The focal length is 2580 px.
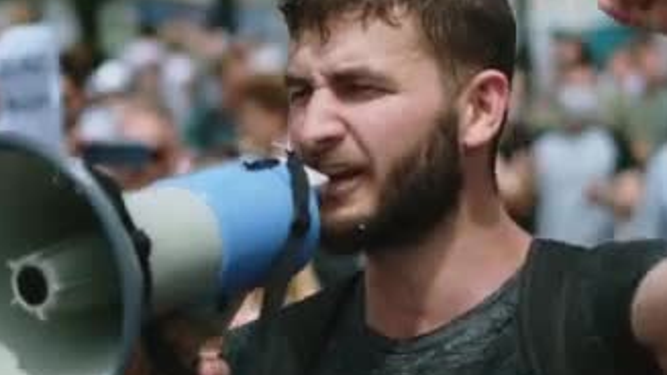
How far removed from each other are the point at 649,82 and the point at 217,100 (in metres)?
2.70

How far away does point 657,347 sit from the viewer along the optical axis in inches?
115

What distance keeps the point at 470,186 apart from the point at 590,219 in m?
10.5

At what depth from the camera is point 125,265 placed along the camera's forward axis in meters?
2.78

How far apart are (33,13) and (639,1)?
849cm

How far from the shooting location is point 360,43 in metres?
3.04

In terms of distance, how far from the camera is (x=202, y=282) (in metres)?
2.92

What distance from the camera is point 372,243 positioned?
3.04 m

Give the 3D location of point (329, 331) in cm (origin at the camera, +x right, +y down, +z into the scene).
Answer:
(-1, 18, 320)

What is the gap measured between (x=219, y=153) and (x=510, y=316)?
20.0 ft

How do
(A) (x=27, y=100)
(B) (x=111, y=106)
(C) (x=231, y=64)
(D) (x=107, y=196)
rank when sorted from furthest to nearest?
(C) (x=231, y=64), (B) (x=111, y=106), (A) (x=27, y=100), (D) (x=107, y=196)

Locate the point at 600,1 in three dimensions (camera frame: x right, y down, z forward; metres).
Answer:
(0.31, -0.22, 3.02)

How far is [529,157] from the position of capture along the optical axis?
345 inches

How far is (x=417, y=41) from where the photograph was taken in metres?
3.03

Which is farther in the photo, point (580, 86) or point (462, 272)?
point (580, 86)

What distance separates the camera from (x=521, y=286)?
3052 millimetres

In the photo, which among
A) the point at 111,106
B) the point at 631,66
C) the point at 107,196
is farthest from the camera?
the point at 631,66

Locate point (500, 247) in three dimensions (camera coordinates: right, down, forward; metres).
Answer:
(0.20, 0.07, 3.11)

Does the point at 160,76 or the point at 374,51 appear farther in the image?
the point at 160,76

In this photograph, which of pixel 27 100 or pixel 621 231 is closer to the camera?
pixel 27 100

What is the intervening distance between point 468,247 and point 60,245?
0.49 m

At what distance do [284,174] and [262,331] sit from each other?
282 millimetres

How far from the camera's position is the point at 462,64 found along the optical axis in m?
3.04
